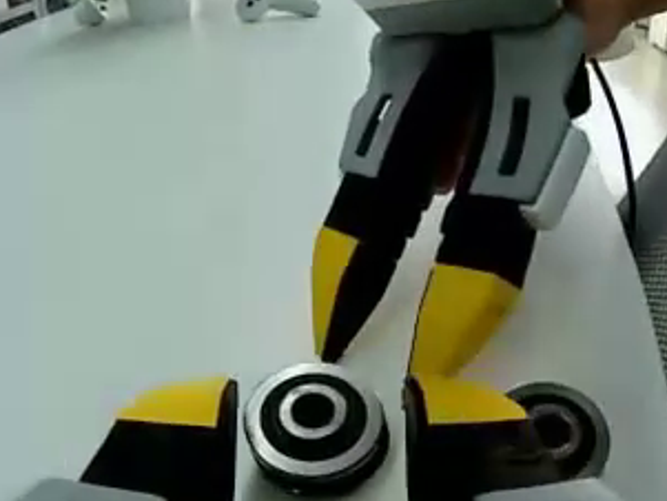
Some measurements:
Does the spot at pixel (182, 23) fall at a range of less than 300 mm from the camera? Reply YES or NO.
NO
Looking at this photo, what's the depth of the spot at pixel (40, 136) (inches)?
13.5 in from the camera.
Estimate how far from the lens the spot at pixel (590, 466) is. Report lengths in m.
Approximately 0.113 m.
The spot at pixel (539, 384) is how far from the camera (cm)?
13.8 cm or so.
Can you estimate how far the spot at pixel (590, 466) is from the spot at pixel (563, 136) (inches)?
3.9 in or so.
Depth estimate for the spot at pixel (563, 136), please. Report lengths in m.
Estimated at 0.123 m.
